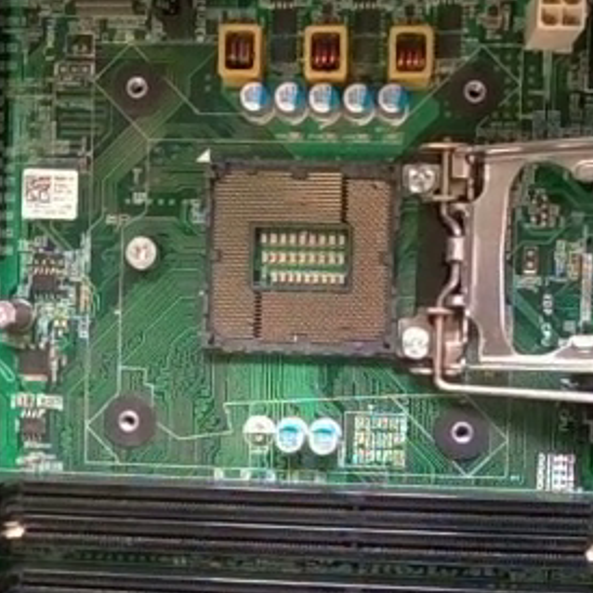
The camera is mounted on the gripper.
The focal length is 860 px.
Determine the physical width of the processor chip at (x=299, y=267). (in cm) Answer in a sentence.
My estimate is 4 centimetres.
